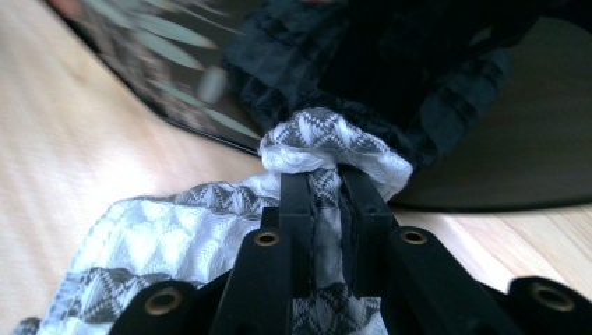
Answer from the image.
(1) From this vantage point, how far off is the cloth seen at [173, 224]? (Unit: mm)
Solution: Roughly 88 mm from the viewpoint.
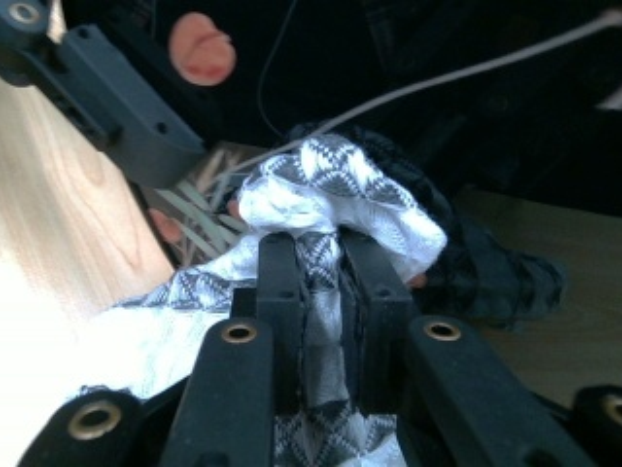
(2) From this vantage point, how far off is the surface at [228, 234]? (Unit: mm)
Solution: Roughly 112 mm from the viewpoint.
